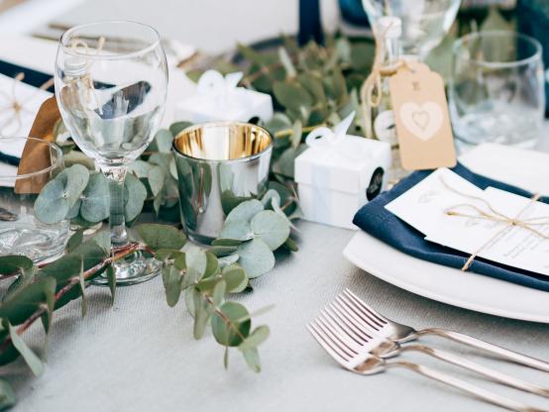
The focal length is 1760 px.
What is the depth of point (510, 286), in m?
1.255
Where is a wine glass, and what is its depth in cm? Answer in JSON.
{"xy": [113, 112], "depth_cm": 125.1}
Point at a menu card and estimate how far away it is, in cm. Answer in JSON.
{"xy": [521, 230], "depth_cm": 132.3}
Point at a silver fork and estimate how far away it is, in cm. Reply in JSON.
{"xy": [455, 336], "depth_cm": 121.1}
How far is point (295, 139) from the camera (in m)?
1.403
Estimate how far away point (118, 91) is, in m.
1.246
